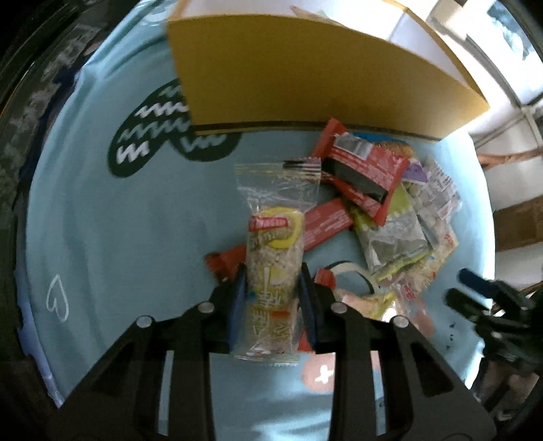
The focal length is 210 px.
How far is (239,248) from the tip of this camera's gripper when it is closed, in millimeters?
29

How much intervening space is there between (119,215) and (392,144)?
0.270 m

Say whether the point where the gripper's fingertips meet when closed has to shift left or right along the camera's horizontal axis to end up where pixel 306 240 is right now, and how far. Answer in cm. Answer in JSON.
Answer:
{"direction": "right", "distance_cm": 2.8}

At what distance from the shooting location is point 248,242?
10.4 centimetres

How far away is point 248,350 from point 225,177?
134mm

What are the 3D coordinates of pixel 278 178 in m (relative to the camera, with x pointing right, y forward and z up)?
(0.004, 0.105, 0.019)

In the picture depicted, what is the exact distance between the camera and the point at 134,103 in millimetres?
177

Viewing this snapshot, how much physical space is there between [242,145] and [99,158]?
15.9 cm

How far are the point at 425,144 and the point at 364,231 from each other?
0.588 feet

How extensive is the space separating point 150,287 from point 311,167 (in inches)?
5.97

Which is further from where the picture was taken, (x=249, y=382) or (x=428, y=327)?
(x=428, y=327)

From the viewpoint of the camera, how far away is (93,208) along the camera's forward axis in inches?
5.93

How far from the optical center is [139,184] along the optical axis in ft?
0.529

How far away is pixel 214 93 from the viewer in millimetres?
125

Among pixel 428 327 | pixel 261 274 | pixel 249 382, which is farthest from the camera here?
pixel 428 327

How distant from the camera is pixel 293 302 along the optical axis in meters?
0.104

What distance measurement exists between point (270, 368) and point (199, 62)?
22.8 cm

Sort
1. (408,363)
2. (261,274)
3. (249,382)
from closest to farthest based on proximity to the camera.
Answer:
(408,363) < (261,274) < (249,382)

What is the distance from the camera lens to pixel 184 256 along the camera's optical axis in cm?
15.4

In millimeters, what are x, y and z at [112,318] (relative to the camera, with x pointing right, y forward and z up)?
(-143, 131, -94)

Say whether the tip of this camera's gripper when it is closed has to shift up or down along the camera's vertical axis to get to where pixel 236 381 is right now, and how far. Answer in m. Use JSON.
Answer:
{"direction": "down", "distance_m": 0.106}

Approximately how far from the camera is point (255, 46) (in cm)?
9.0

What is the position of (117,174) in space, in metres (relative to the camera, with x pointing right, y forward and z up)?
(-0.148, 0.161, 0.040)

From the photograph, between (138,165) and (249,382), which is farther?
(138,165)

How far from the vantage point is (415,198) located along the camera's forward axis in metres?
0.173

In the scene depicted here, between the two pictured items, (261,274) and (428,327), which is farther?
(428,327)

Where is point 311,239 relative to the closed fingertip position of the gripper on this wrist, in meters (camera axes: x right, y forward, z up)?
(0.032, 0.025, 0.016)
